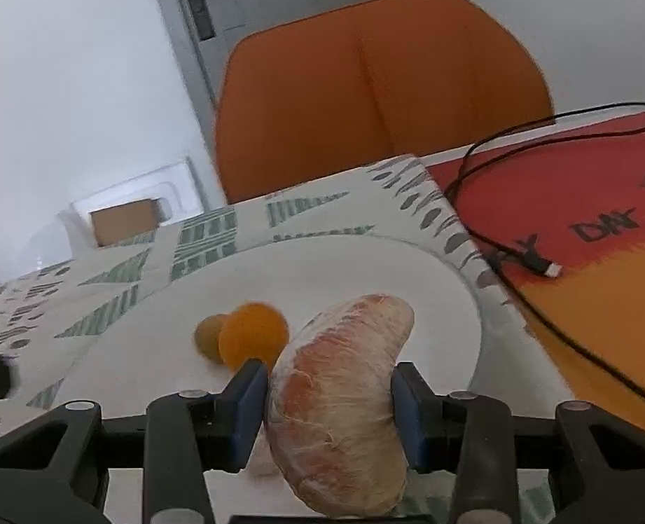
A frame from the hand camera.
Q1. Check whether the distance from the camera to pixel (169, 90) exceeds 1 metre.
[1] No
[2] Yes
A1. [2]

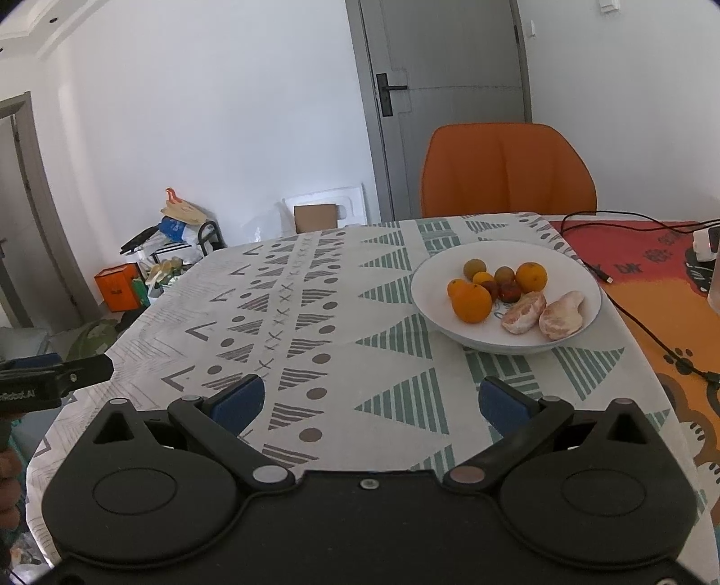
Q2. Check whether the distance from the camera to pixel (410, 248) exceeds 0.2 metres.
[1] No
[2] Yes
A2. [2]

